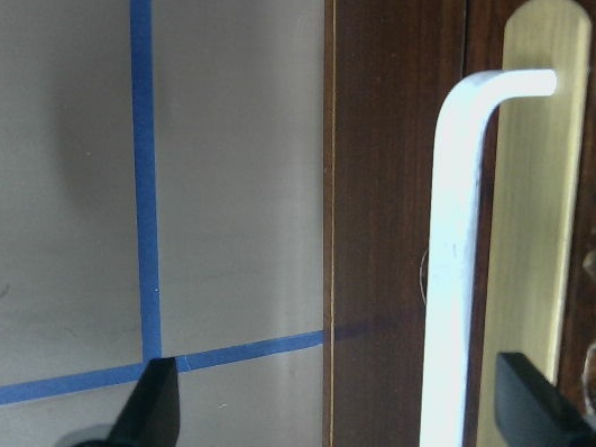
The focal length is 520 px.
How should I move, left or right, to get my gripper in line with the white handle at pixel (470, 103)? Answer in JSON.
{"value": "right"}
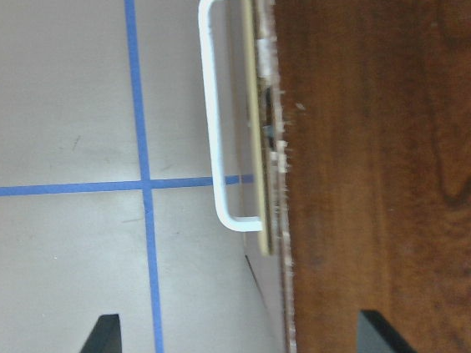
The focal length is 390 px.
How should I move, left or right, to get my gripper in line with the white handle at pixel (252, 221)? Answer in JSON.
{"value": "right"}
